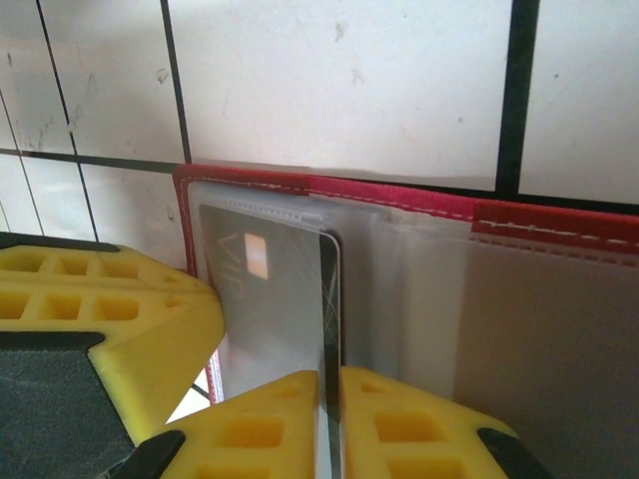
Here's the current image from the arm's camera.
Could you tell me how far to the left or right the grey credit card near (274, 271) is from the fingers?
1.3 centimeters to the left.
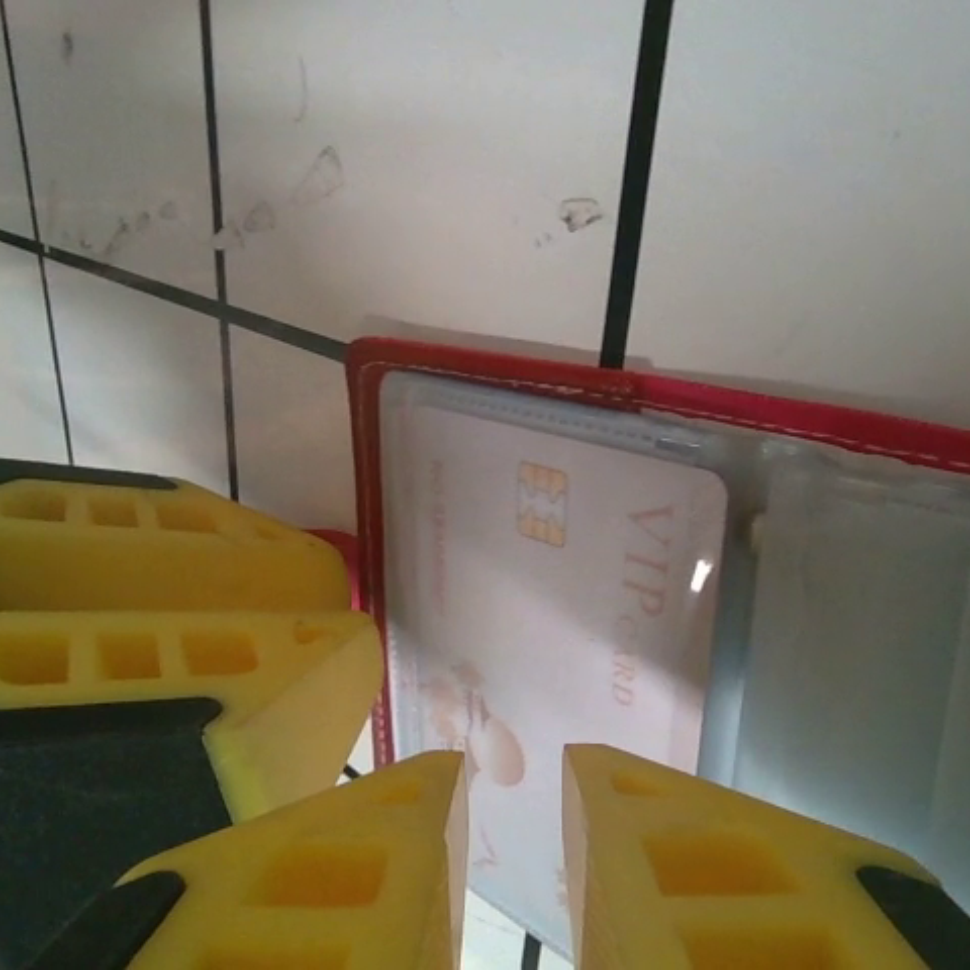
Could you tell me how far to the left or right the pale whitish-pink credit card near (552, 556) is from the fingers?
0.6 centimeters to the right.
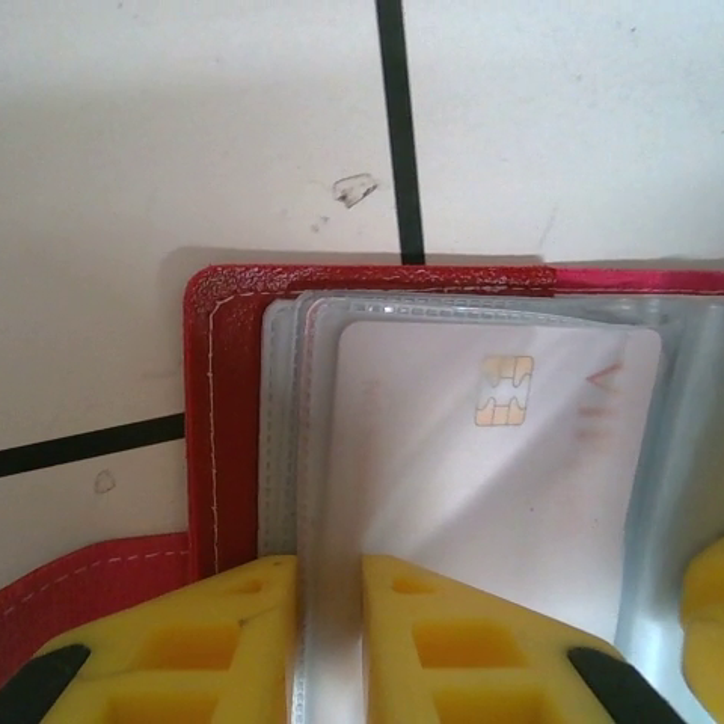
Could you tell me how far to the left or right the pale whitish VIP card near (487, 441) is from the fingers?
2.5 centimeters to the right.
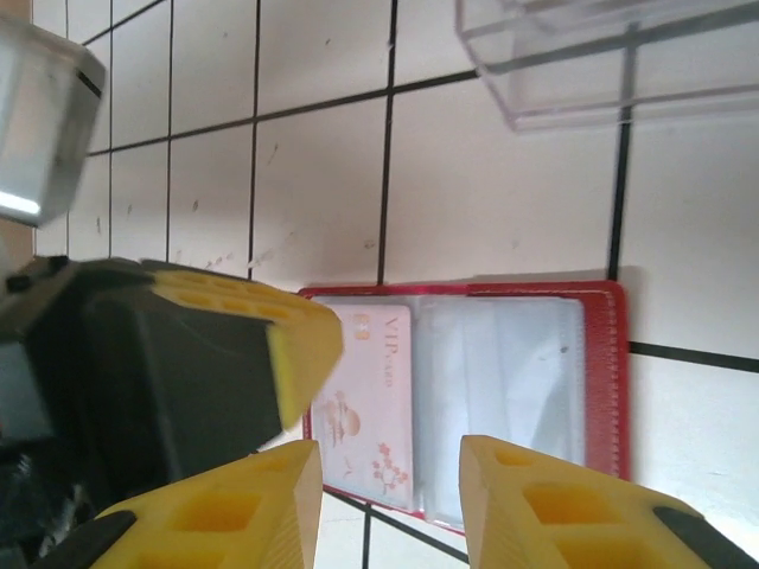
Could you tell me how far to the left or right the pale whitish-pink credit card near (362, 408) is from the fingers?
1.0 centimeters to the left.
